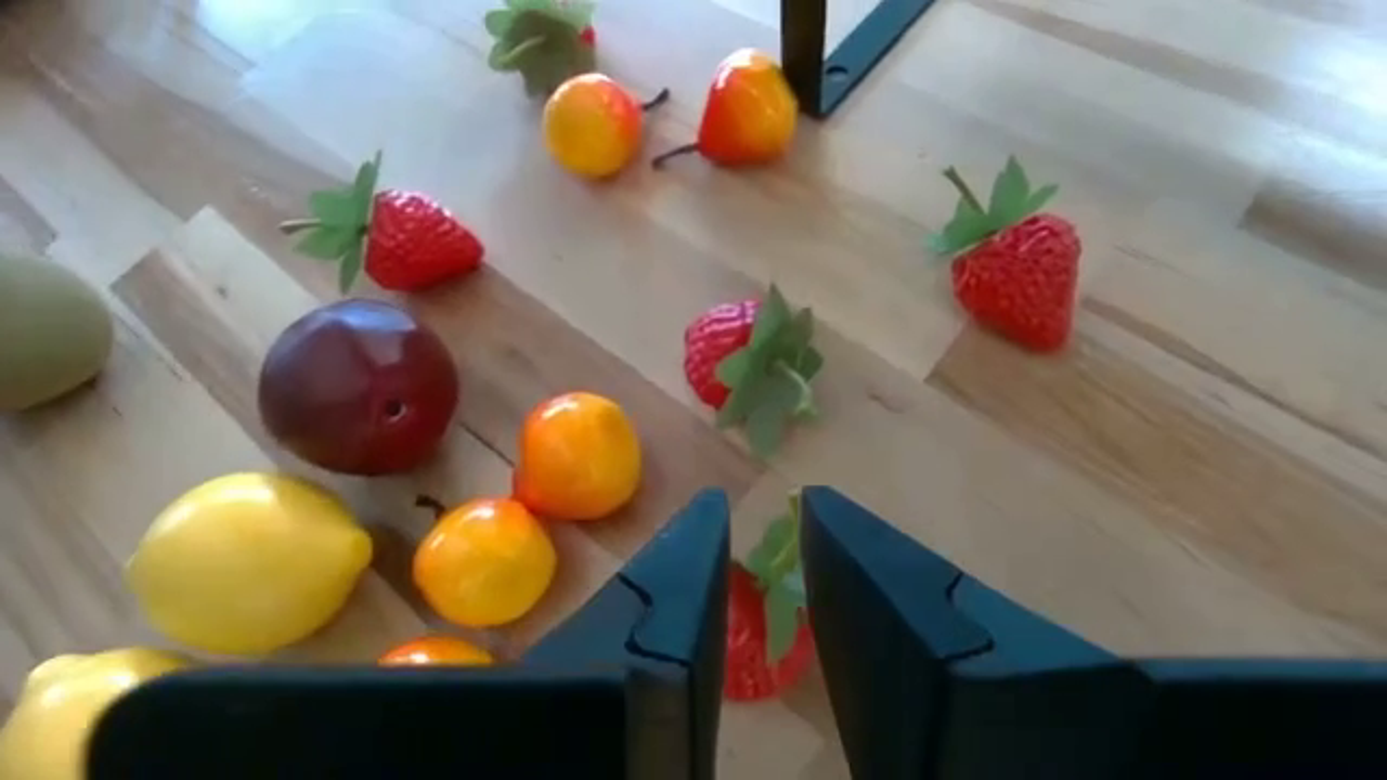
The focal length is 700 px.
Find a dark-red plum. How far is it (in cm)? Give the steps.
Location: (356, 388)
Endpoints: (278, 338), (441, 436)
Apparent size = √((441 - 278)² + (436 - 338)²) = 190 px
Actual size ≈ 4.5 cm
Distance = focal length · actual size / apparent size = 700 · 4.5 / 190 = 16.6 cm
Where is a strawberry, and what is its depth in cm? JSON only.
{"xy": [757, 629], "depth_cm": 14.5}
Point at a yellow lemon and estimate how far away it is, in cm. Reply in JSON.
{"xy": [241, 562], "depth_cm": 15.8}
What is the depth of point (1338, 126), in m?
0.204
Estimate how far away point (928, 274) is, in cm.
20.4
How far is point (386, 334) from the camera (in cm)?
17.7
